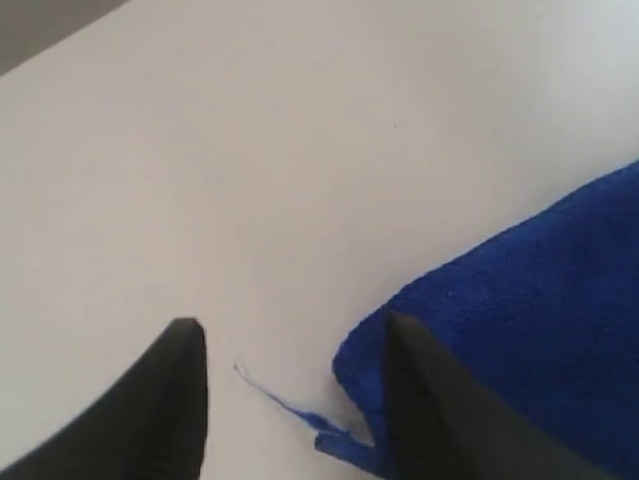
Query: please estimate depth for the point at [500, 299]
(Unit: centimeters)
Result: About 20.7 cm from the camera.
Query: please estimate depth for the point at [151, 296]
(Unit: centimeters)
Result: About 22.9 cm from the camera.
Query: please estimate depth for the point at [412, 198]
(Unit: centimeters)
Result: About 22.6 cm from the camera.
Query: please estimate depth for the point at [315, 437]
(Unit: centimeters)
Result: About 20.2 cm from the camera.
Query: please estimate depth for the point at [559, 47]
(Unit: centimeters)
Result: About 24.0 cm from the camera.
